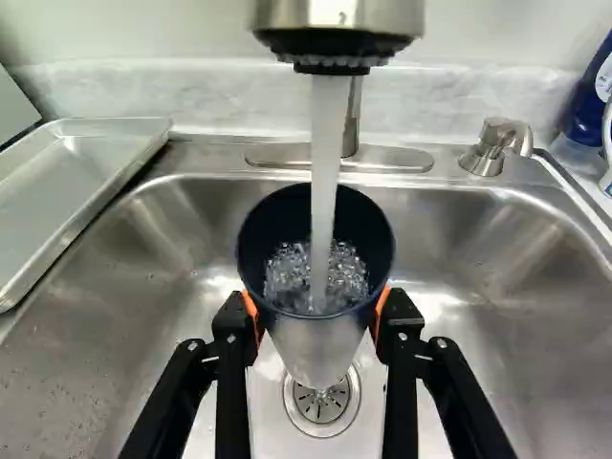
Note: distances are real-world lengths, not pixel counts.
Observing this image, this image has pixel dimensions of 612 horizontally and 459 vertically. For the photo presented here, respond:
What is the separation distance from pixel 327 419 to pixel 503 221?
1.159 ft

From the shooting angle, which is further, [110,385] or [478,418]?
[110,385]

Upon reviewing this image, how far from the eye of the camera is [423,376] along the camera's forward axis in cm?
11.4

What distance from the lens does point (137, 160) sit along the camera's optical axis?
11.25 inches

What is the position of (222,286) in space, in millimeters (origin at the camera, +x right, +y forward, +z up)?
(-166, 413, -85)

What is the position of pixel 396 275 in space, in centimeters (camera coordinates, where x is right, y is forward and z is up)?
(14.5, 40.5, -6.5)

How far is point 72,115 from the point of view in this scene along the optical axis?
37.9cm

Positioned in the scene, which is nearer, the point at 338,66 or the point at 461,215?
the point at 338,66

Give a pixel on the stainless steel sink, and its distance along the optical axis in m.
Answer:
[498, 253], 0.314 m

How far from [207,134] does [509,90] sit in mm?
452

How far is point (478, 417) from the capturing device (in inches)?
3.37

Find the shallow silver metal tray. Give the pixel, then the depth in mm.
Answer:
[99, 167], 313 mm

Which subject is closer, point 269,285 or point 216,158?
point 269,285

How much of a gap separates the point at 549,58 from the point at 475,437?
1.535 feet

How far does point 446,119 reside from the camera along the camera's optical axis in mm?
339

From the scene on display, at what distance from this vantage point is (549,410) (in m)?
0.239

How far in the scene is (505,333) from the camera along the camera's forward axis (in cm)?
31.6

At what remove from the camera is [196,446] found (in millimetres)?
288

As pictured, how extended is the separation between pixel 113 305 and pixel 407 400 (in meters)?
0.335
